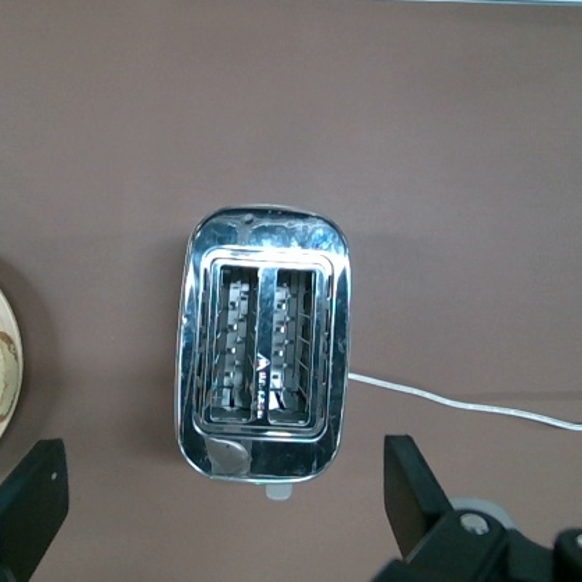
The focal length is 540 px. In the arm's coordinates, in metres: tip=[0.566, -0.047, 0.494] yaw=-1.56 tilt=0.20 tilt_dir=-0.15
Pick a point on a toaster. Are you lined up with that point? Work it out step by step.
Toaster: pixel (263, 347)
Spot straight below the gripper: (236, 335)
Offset right in the image ≈ 0.026 m
Offset up in the image ≈ -0.001 m
Image right, in the arm's axes = (cos(yaw), sin(yaw)) = (cos(-1.56), sin(-1.56)) = (0.011, -1.000)
Image up, in the arm's axes = (-sin(yaw), cos(yaw)) = (1.000, 0.011)
Move = offset right × image right + offset up × image up = 0.026 × (0.011, -1.000) + (-0.001) × (1.000, 0.011) = (-0.001, -0.026) m
Target = tip + move = (0.566, -0.047) + (-0.001, -0.026) = (0.565, -0.073) m
Length of the move = √((-0.001)² + (-0.026)²) = 0.026 m
Lined up (within 0.02 m)? 0.026 ≥ 0.02, so no
